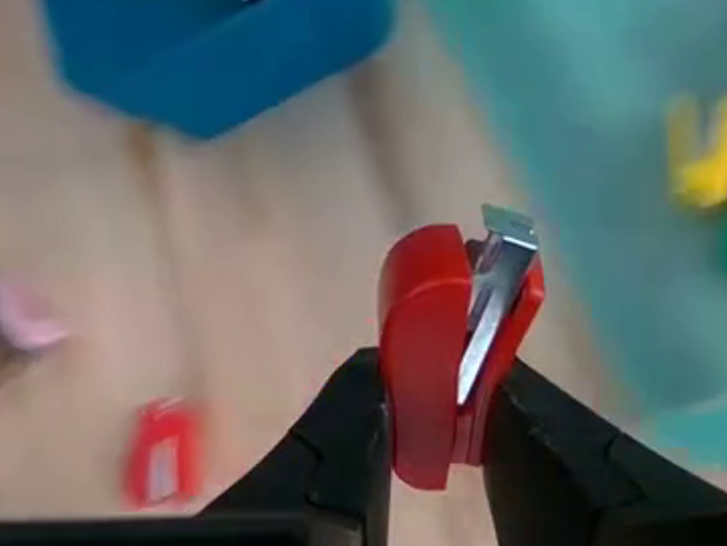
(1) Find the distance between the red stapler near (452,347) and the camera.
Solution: Close to 8.8 cm.
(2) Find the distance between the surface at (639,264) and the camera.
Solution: Close to 23.1 cm.
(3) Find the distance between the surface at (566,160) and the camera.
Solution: Close to 24.5 cm.
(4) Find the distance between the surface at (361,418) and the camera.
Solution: Close to 7.9 cm.
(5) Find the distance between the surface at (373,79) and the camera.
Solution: Close to 27.5 cm.
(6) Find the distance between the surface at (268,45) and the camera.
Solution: Close to 23.8 cm.
